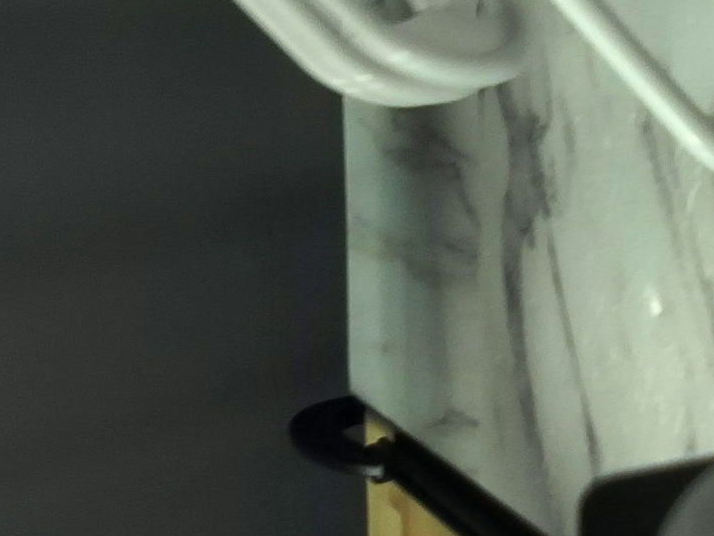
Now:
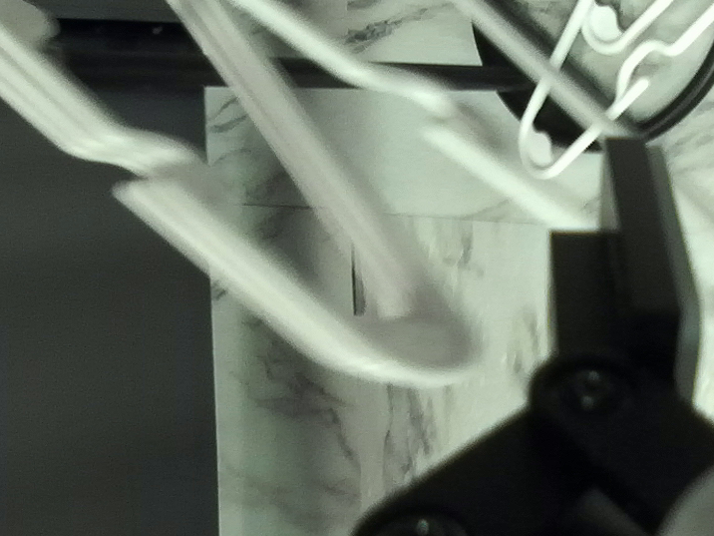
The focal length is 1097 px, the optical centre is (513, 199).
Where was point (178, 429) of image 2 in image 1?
[310, 177]
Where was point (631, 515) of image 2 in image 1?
on the gripper
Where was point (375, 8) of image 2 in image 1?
out of view
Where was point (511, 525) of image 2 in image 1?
on the gripper
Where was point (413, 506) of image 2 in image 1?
on the gripper
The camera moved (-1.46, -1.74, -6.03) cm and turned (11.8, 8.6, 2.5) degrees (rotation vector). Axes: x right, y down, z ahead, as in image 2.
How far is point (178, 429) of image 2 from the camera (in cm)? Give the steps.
Match in image 1: (310, 177)
Lens distortion: small
Corrected for the turn = (310, 177) rotated by (-11.8, -8.6, -2.5) degrees = (132, 423)
Disparity in x = 132 - 178 = -46 px
Pixels from centre = 132 - 513 = -381 px
Depth = (focal length × move right - pixels from centre × move ahead) / disparity = (1097 × (-1.46) - (-381) × (-6.03)) / (-46) = (-1601.62 - 2297.43) / (-46) = -3899.05 / (-46) = 84.8 cm
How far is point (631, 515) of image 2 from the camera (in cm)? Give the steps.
Match in image 1: it moves with the camera, so can't triangulate
Depth ≈ 10.0 cm
